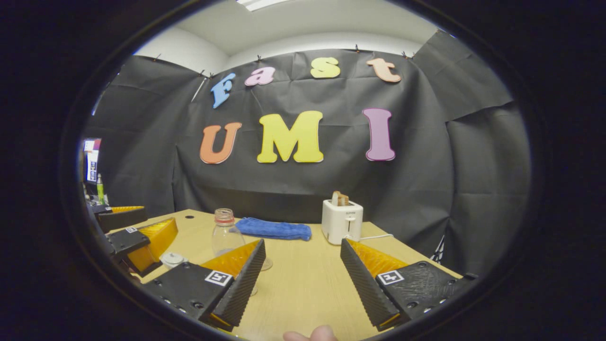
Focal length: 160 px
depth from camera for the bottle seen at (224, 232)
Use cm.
19.4 cm.
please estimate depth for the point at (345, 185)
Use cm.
72.2 cm.
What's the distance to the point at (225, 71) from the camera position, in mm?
1063 mm.
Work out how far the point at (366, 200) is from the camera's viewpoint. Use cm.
71.1 cm.
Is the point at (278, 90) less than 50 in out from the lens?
Yes.
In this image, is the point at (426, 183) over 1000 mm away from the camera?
No.
